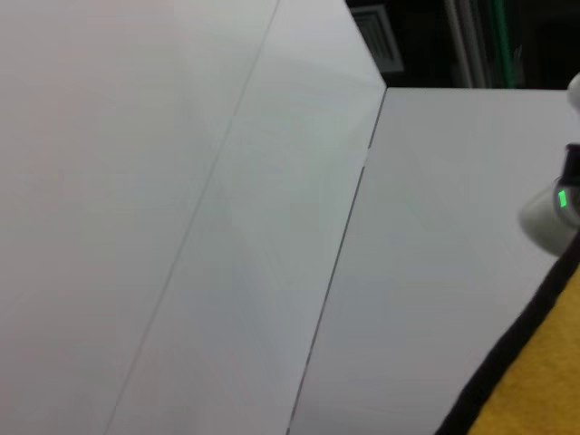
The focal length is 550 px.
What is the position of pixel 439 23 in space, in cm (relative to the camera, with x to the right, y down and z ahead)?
(86.8, -110.9, 312.3)

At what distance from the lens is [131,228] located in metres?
0.601

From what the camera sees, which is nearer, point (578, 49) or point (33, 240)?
point (33, 240)

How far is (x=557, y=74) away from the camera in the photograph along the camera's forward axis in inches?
130.89

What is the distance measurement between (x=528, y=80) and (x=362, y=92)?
2.738m

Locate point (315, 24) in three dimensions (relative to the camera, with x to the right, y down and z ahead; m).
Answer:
(0.054, -0.333, 0.943)

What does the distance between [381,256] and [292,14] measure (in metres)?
0.436

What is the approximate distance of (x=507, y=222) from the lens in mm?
953

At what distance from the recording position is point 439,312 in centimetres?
90.7

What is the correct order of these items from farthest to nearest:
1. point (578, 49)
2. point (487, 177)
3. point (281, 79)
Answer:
1. point (578, 49)
2. point (487, 177)
3. point (281, 79)

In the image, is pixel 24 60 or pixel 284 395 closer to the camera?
pixel 24 60

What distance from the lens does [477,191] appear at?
1.000 meters

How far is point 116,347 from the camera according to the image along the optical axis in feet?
1.913

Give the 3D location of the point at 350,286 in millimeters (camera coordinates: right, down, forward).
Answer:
(117, 118, 978)

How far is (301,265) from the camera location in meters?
0.912

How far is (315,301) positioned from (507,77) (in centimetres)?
275.0

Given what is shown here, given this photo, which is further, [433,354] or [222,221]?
[433,354]

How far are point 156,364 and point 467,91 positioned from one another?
0.829 meters

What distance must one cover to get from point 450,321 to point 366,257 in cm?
18.5

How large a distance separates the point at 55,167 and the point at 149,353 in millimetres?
234

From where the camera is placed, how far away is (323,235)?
976mm

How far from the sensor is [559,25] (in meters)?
3.015

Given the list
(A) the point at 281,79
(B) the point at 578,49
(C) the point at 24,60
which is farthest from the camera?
(B) the point at 578,49
